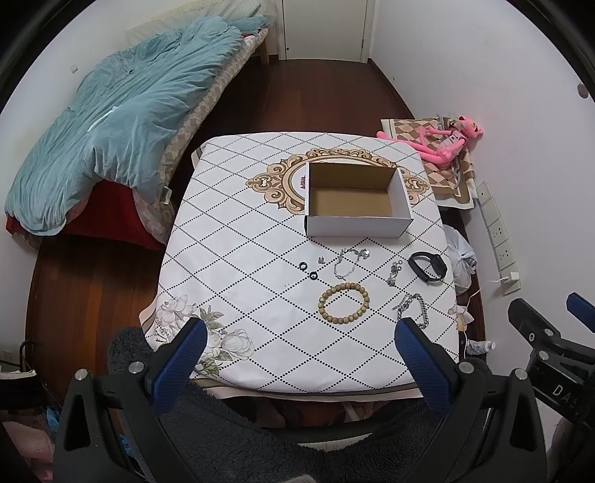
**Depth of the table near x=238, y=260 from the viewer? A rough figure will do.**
Around 16 inches.

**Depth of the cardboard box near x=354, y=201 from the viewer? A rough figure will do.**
Around 17 inches.

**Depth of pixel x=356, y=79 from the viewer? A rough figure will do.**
Around 61 inches.

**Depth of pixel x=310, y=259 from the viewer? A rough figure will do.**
Around 16 inches.

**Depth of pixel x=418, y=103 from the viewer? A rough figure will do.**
Around 42 inches.

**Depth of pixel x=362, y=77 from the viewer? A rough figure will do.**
Around 62 inches.

